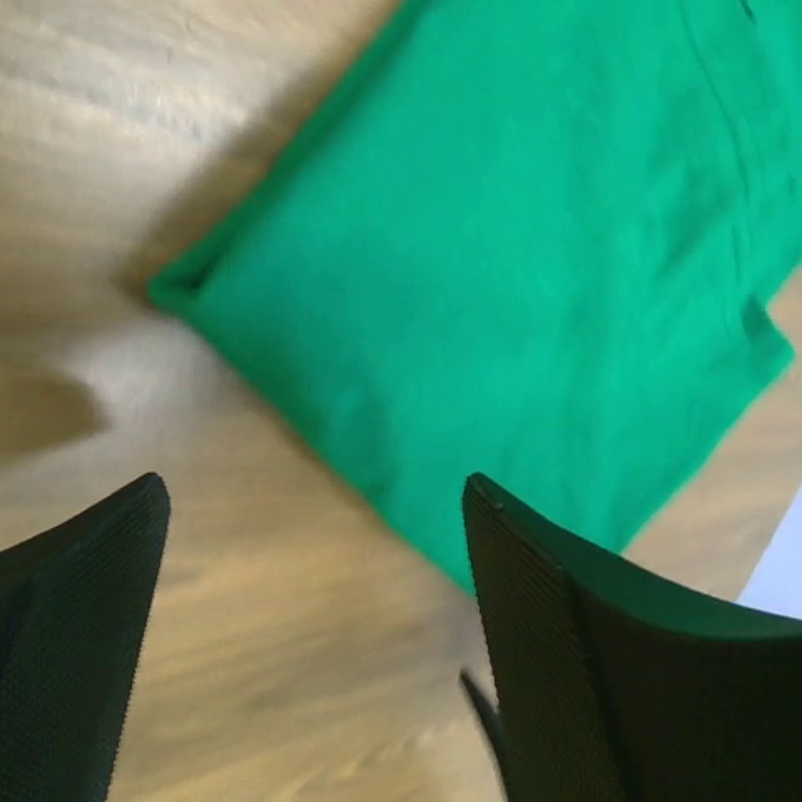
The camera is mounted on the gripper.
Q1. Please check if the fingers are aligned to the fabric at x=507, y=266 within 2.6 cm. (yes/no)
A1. No

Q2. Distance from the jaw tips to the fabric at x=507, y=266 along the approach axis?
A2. The fabric at x=507, y=266 is 8.7 cm ahead.

